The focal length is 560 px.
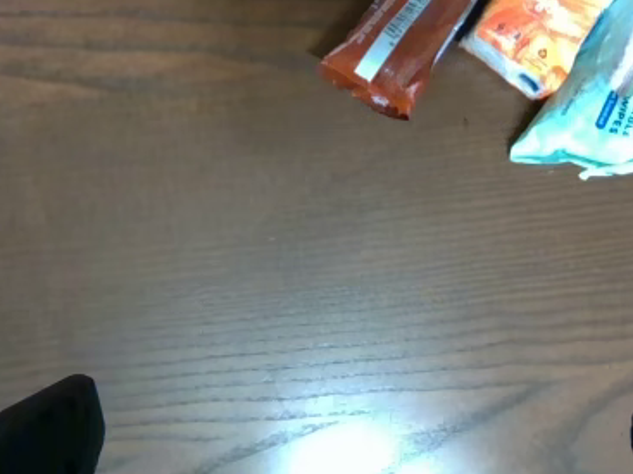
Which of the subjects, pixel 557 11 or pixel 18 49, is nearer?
pixel 557 11

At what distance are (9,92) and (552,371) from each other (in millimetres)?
312

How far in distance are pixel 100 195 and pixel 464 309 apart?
0.19 metres

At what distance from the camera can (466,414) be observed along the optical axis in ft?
0.98

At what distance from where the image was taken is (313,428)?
294 mm

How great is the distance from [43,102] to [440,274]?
21.6 cm

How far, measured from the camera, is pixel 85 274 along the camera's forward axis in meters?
0.28

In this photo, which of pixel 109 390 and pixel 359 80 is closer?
pixel 359 80

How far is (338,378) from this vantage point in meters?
0.29

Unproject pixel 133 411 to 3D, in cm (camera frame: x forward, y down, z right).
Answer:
(29.0, 8.6, -9.0)

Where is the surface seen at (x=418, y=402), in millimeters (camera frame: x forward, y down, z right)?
(296, 87, 54)

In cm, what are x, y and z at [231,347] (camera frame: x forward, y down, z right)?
(29.0, 5.5, -4.2)

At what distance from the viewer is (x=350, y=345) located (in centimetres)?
29.3

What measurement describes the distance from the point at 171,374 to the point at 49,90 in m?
0.15

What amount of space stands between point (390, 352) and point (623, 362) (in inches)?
5.18

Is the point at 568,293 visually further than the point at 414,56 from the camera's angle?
Yes

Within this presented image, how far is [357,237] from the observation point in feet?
0.95

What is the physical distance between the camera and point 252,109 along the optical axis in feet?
0.93

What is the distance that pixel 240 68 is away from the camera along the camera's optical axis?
28.3 centimetres

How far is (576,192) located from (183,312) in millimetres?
216

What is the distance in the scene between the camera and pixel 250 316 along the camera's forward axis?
0.29 m
